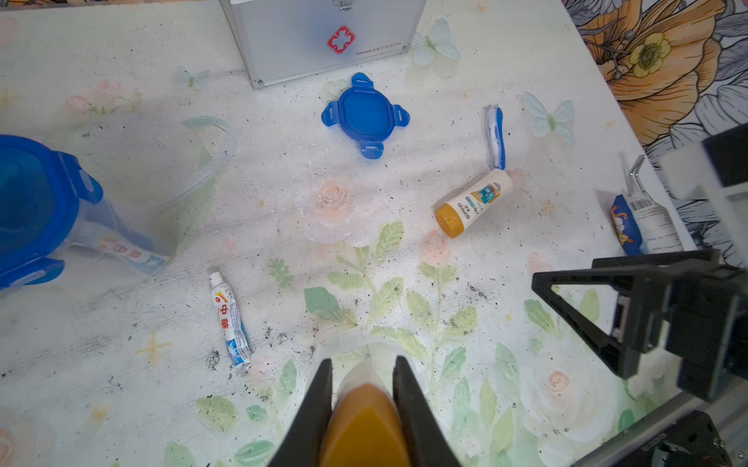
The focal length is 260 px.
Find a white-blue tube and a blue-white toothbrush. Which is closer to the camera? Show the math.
White-blue tube: at (229, 320), depth ~ 27.2 cm
Blue-white toothbrush: at (496, 138), depth ~ 40.8 cm
Comparison: 27.2 < 40.8
Answer: white-blue tube
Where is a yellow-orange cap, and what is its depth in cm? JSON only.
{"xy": [364, 421], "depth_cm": 6.4}
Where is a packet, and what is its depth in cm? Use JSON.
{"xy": [644, 217], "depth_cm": 38.7}
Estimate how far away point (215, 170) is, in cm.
32.7
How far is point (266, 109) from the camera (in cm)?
36.1
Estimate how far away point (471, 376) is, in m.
0.320
